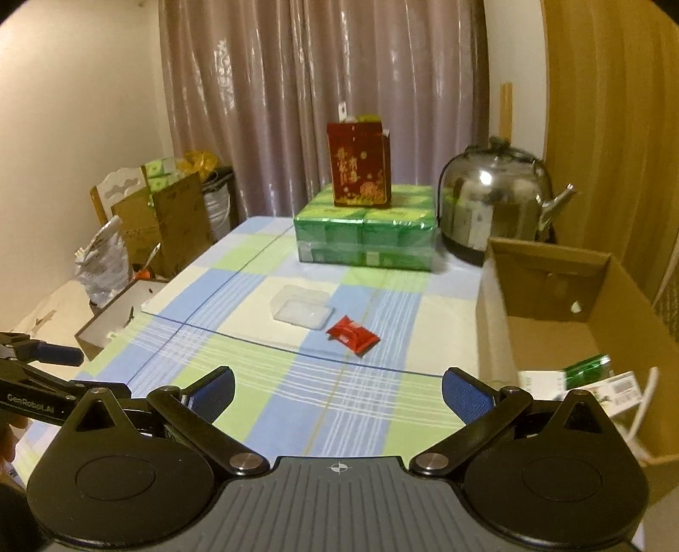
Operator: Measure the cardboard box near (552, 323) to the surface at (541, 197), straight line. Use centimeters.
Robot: 24.5
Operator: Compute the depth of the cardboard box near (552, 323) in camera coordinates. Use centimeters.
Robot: 42.2
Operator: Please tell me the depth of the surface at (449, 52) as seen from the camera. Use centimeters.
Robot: 106.2
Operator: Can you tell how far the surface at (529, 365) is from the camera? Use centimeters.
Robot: 36.6
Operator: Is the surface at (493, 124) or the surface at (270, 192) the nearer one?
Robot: surface at (493, 124)
